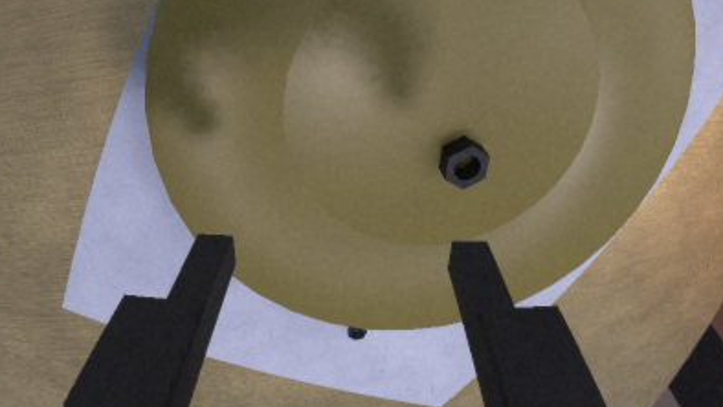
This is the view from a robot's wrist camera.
Query: Range to the nut at (467, 171)?
Result: About 8.6 inches.
Query: What distance separates the point at (244, 120) from the camera?
Result: Its depth is about 7.3 inches.
Query: Less than 3 inches between the lens and the plate at (410, 55)?
Result: no
Query: distance camera the point at (4, 286)
Result: It's roughly 9.1 inches from the lens.
Query: Of the point at (604, 279) and the point at (478, 231), which sits deeper in the scene?
Result: The point at (604, 279) is more distant.
